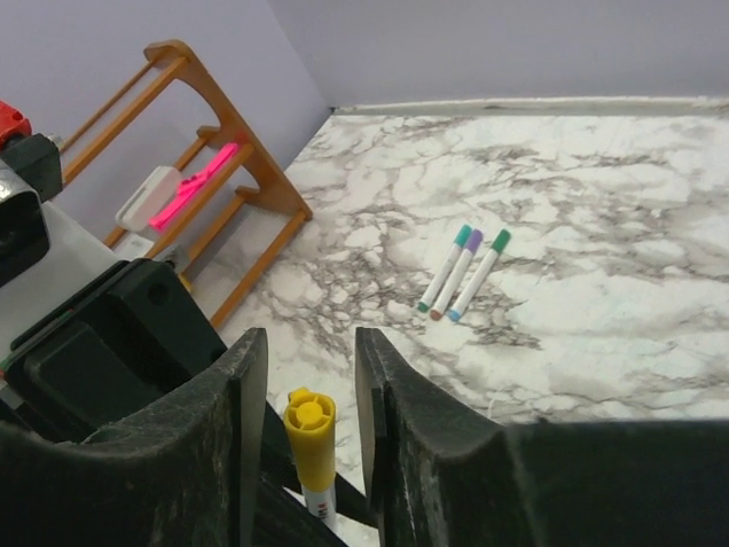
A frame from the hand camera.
- Farther one, the spot at (527, 325) or the stubby yellow plastic cap near (311, 434)?
= spot at (527, 325)
- In terms of distance from the camera, by what margin does the spot at (501, 112) exceed the marble-patterned table near (649, 217), in meters? Just the number.
= 0.212
- How far off is the spot at (0, 184) from whoever took this picture, in meters? Just the number.
= 0.128
- What distance separates the spot at (282, 319) from the camera, in meters? Just the number.
= 0.655
- At what distance from the camera does the spot at (454, 302) appear, in meters? Just the number.
= 0.552
- Which has the larger depth value, the spot at (407, 166) or the spot at (183, 57)?
= spot at (407, 166)
